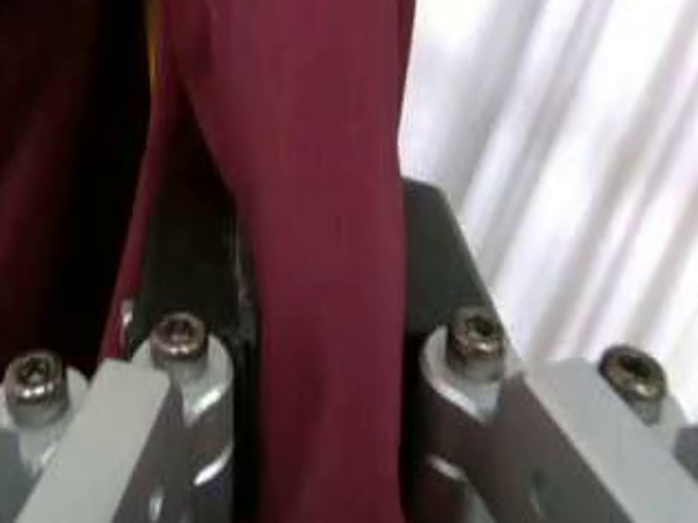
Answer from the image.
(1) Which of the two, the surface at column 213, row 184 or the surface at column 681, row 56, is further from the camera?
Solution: surface at column 681, row 56
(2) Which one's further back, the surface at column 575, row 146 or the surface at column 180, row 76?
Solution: surface at column 575, row 146
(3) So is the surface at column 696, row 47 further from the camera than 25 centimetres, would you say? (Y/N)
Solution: Y
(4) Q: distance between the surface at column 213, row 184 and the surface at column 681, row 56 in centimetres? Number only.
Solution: 37.8
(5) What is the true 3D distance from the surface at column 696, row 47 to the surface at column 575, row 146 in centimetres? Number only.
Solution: 7.4
